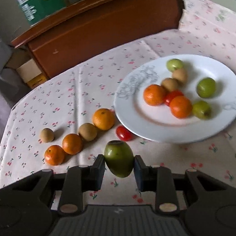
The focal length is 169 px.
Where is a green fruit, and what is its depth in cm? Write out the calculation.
Location: (119, 161)
Endpoints: (118, 140), (118, 177)
Apparent size = 177 − 140 = 37 px
True size ≈ 3.2 cm
Depth = focal length × true size / apparent size = 169 × 3.2 / 37 = 14.6 cm
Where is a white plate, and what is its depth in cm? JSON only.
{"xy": [165, 134], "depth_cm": 20.3}
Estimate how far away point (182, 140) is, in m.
0.19
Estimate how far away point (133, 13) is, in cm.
37.8
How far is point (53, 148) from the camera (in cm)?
24.1
